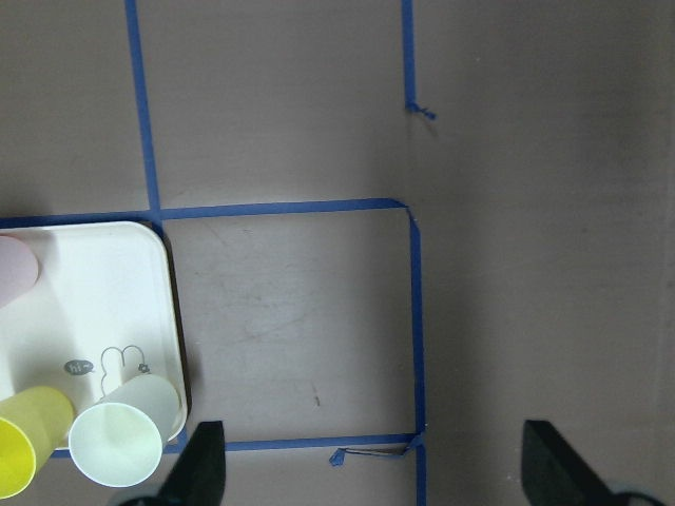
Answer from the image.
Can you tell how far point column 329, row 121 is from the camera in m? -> about 0.389 metres
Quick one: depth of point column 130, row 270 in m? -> about 0.408 metres
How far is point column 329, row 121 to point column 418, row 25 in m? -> about 0.099 metres
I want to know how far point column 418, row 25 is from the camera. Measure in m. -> about 0.376 metres
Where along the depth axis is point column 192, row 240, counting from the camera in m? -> about 0.405 metres
